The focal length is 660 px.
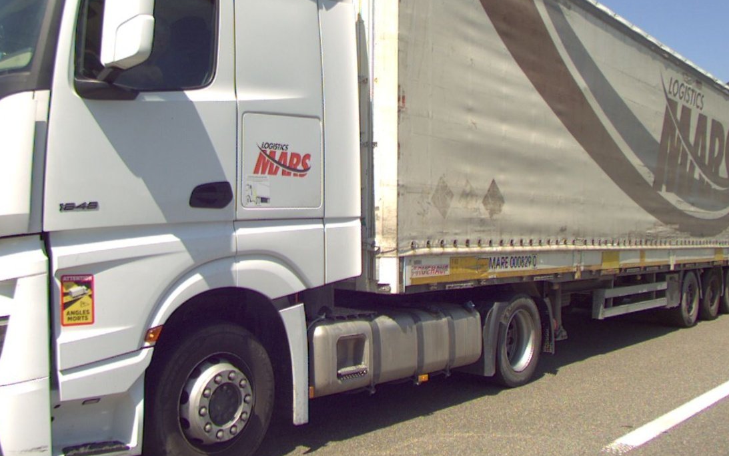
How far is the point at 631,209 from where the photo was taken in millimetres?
8837

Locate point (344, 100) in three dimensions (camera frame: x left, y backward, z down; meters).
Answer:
(0.15, -4.80, -0.88)

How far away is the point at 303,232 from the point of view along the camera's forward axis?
4.39 metres

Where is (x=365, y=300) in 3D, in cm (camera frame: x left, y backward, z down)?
(0, -609, 64)

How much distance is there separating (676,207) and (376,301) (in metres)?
6.17

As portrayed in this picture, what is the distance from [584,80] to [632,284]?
13.2 feet

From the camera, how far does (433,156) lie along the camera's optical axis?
5448 millimetres

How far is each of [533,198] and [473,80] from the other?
4.76ft

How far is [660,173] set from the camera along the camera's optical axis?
970cm

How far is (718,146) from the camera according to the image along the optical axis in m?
12.0

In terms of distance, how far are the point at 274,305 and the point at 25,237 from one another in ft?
6.01

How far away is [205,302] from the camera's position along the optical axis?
464 centimetres

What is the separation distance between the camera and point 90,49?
3293mm

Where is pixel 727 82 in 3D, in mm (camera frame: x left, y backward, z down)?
(-6131, -12285, -2395)

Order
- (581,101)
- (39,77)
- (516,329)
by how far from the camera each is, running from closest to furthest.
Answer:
(39,77), (516,329), (581,101)

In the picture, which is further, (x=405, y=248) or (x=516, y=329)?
(x=516, y=329)

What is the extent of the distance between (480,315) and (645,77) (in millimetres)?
4889

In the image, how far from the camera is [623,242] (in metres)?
8.60

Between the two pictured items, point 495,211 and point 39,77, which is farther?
point 495,211

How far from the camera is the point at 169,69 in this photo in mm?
3808

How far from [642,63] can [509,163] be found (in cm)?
361

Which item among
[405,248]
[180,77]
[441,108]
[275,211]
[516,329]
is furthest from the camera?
[516,329]
